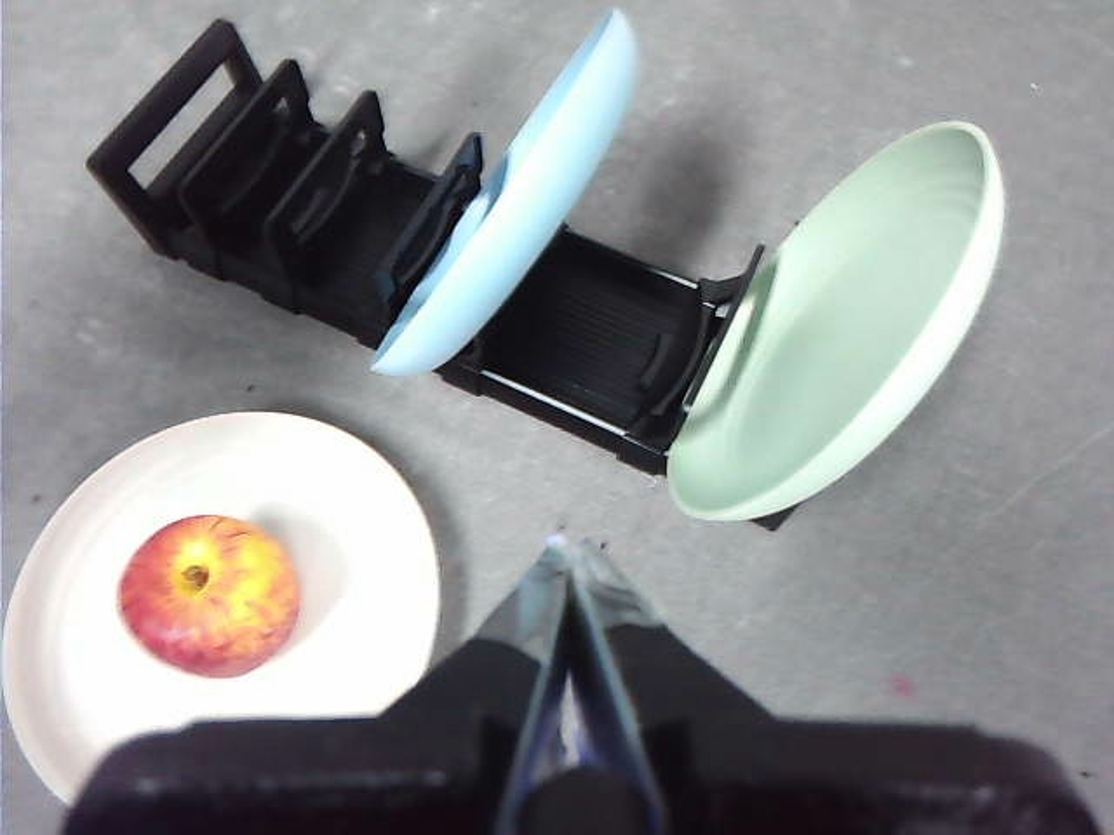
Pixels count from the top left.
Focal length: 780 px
line length the apple near x=211, y=595 to the light blue plate near x=531, y=192	21.4 cm
object width the apple near x=211, y=595	7.3 cm
the light blue plate near x=531, y=192 distance from lens	28.1 cm
